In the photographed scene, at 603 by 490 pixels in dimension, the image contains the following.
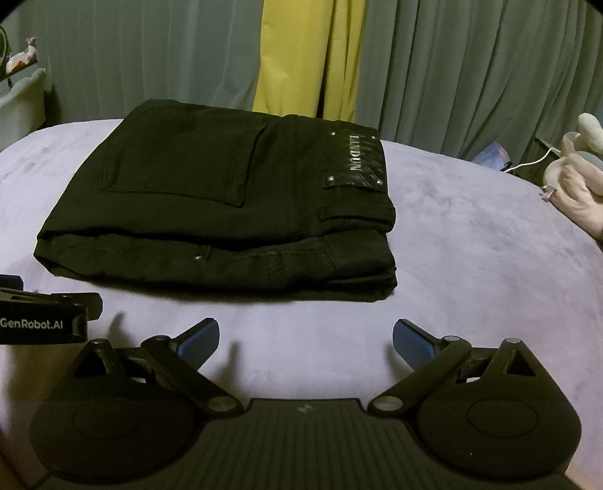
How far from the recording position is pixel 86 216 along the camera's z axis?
15.6cm

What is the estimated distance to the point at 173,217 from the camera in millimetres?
164

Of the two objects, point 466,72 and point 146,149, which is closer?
point 146,149

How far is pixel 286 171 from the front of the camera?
0.195m

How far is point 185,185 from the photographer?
0.176 meters

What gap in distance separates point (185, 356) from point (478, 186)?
0.421 metres

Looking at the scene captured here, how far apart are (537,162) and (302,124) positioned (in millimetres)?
1303

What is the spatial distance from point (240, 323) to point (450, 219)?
0.240 m

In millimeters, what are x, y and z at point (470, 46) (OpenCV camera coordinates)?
(648, -817, 719)

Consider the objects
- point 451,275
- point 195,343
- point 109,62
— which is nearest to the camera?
point 195,343

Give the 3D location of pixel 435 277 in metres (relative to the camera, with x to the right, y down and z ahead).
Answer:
(0.108, 0.019, 0.214)

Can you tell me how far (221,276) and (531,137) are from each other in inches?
60.18

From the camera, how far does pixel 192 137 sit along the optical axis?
0.213m

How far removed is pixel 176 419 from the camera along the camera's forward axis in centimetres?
4.7

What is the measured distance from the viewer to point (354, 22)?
709 millimetres

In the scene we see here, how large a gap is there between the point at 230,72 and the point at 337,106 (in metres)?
0.410

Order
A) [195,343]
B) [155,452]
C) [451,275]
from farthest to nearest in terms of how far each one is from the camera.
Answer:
[451,275] > [195,343] > [155,452]

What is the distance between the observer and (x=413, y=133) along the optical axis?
1018mm

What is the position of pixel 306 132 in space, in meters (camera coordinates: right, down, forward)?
(0.001, -0.105, 0.224)

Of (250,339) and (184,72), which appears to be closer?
(250,339)

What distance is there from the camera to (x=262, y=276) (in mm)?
164

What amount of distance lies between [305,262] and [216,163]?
10.0 cm

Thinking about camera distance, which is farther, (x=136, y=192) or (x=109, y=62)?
(x=109, y=62)
